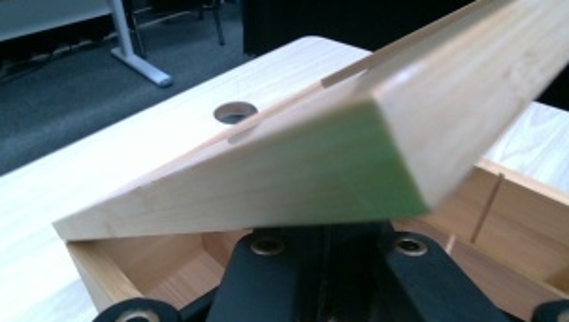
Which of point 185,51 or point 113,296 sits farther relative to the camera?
point 185,51

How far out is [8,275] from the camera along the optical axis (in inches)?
11.42

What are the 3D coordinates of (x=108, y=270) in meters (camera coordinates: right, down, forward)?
(-0.091, 0.056, 0.209)

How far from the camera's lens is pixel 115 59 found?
216.0 cm

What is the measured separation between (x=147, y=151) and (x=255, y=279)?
369 millimetres

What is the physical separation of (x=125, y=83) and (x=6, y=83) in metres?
0.582

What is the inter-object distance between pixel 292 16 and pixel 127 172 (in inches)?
46.52

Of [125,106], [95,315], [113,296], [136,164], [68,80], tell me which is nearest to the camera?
[113,296]

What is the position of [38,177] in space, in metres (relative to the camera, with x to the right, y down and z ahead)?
(-0.230, 0.016, 0.378)

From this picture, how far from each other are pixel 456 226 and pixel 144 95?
1.762 metres

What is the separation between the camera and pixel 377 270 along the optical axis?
75 mm

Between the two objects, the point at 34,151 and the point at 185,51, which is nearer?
the point at 34,151

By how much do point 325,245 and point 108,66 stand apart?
7.382 ft

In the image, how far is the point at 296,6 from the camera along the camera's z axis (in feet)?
4.582

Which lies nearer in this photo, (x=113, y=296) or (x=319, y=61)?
(x=113, y=296)

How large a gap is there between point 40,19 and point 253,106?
1.761 metres

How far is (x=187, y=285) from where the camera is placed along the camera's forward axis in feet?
0.910

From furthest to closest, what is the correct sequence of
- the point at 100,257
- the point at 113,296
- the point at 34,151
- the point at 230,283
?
the point at 34,151
the point at 100,257
the point at 113,296
the point at 230,283

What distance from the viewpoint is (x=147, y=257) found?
0.859 ft

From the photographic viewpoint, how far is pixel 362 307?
0.082 m

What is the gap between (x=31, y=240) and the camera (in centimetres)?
31.7

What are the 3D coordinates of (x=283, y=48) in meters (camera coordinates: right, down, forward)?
(-0.002, -0.170, 0.615)

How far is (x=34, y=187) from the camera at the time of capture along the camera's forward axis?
36.7cm
